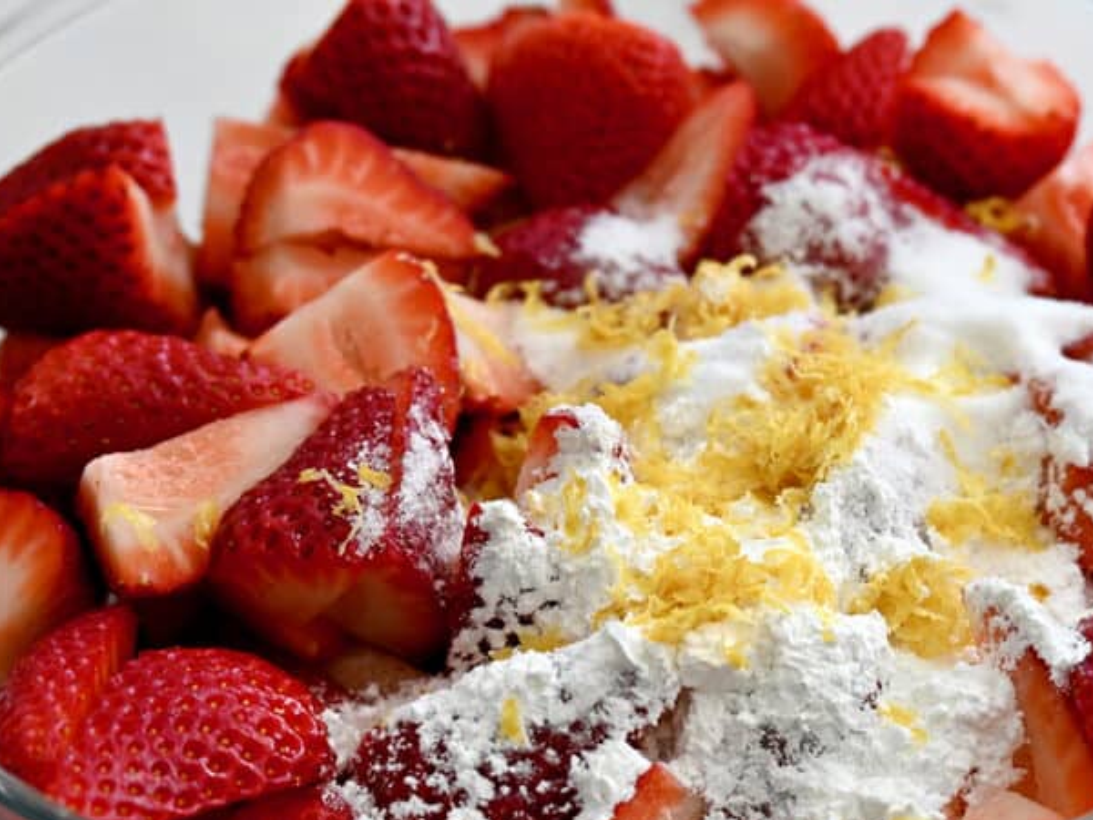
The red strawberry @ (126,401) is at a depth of 0.344 meters.
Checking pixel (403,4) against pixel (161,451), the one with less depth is pixel (161,451).
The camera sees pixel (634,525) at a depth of 0.329 meters.
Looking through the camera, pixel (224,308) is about 0.390 meters away.
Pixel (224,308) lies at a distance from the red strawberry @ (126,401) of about 0.048 meters.
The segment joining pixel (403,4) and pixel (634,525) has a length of 0.106 meters.
